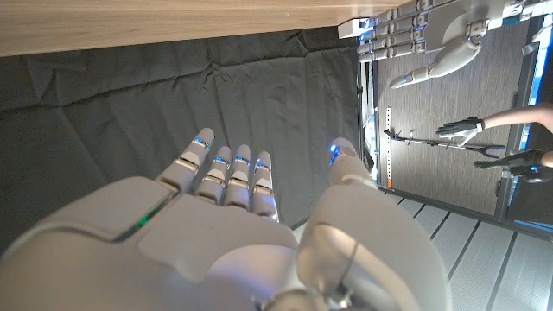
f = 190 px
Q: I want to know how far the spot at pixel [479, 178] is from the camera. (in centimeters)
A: 155.6
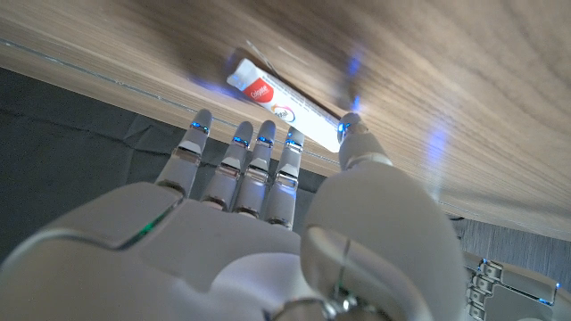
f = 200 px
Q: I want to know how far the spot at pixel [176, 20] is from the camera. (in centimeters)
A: 10.3
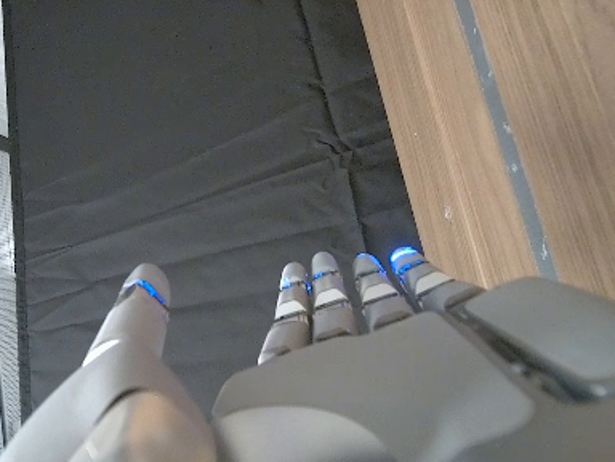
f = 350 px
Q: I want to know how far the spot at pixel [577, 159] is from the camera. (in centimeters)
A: 19.8
